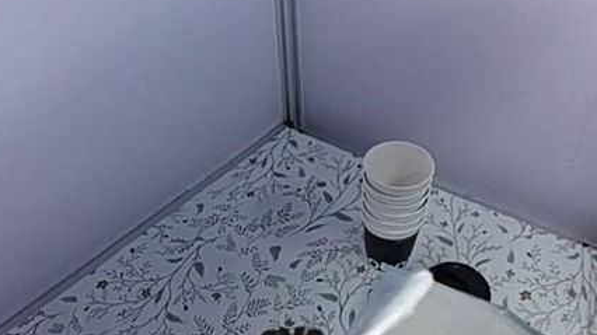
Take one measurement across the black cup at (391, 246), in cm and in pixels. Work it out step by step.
Physical span ≈ 6.4 cm
Opposite edges: (366, 245), (412, 248)
Apparent span = √((412 − 366)² + (248 − 245)²) = 46 px
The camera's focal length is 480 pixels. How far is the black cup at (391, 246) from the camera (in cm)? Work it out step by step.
Distance = focal length × physical span / apparent span = 480 × 6.4 / 46 = 66.8 cm
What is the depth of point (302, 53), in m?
0.96
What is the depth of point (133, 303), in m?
0.63
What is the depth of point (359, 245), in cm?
71.4
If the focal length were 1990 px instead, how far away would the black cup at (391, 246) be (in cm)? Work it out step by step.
Distance = focal length × physical span / apparent span = 1990 × 6.4 / 46 = 276.9 cm
